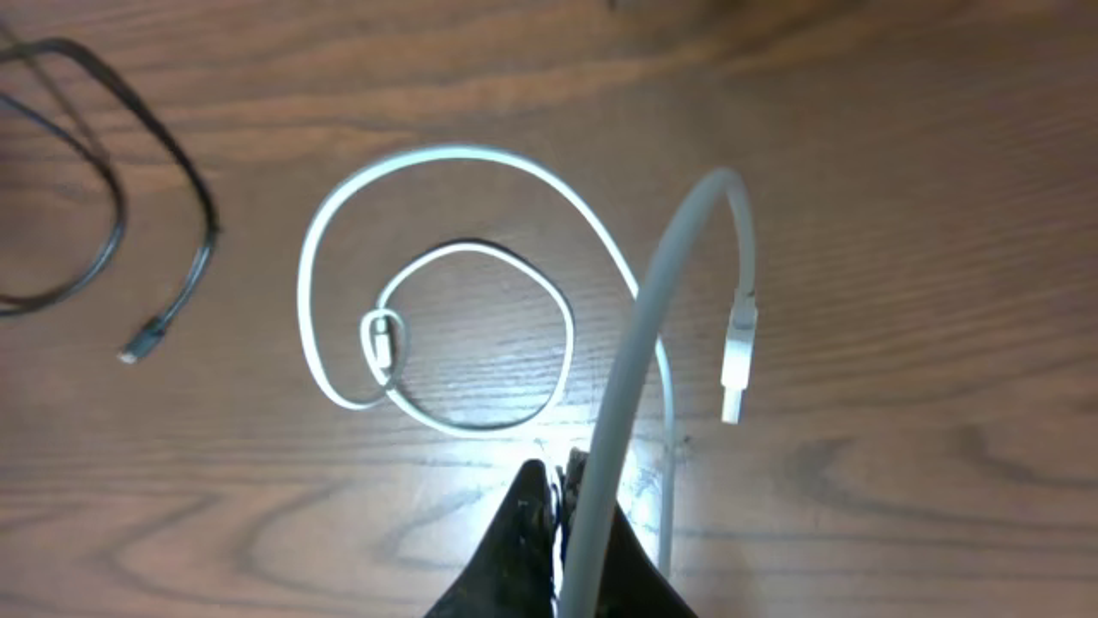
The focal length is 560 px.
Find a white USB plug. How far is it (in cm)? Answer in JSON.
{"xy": [745, 311], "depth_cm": 26.8}
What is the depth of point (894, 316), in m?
0.259
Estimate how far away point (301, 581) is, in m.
0.337
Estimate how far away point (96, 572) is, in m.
0.357
